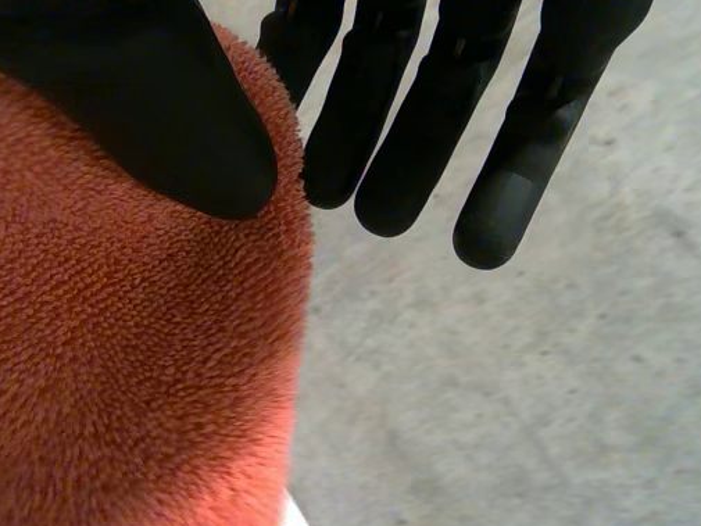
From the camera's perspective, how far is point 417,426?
685 millimetres

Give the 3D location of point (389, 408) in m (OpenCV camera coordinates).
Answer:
(0.048, 0.183, 0.695)

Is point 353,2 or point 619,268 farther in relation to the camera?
point 353,2

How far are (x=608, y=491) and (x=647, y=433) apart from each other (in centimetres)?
7.8

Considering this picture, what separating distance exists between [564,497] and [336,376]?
0.972ft

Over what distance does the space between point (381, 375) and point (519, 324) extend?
0.592 feet

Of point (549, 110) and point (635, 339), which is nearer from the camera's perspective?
point (549, 110)

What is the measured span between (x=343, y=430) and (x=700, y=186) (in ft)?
1.65

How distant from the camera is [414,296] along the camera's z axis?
2.285 ft

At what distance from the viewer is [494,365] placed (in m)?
0.67

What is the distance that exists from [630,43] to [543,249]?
0.854 ft

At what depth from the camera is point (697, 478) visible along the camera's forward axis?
0.60m

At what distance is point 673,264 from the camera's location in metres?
0.62

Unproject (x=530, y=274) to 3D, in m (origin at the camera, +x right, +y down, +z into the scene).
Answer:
(0.213, 0.013, 0.662)

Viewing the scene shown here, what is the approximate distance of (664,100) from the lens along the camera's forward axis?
636 mm

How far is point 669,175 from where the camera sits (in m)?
0.63

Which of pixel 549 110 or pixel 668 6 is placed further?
pixel 668 6

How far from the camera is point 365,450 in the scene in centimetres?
70.0

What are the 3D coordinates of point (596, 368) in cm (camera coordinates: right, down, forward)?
(27.7, 11.9, 63.6)

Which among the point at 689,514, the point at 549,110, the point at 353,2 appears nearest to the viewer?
the point at 549,110

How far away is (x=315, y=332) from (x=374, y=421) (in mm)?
135

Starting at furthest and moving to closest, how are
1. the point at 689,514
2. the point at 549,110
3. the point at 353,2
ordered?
1. the point at 353,2
2. the point at 689,514
3. the point at 549,110

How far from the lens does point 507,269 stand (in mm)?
669
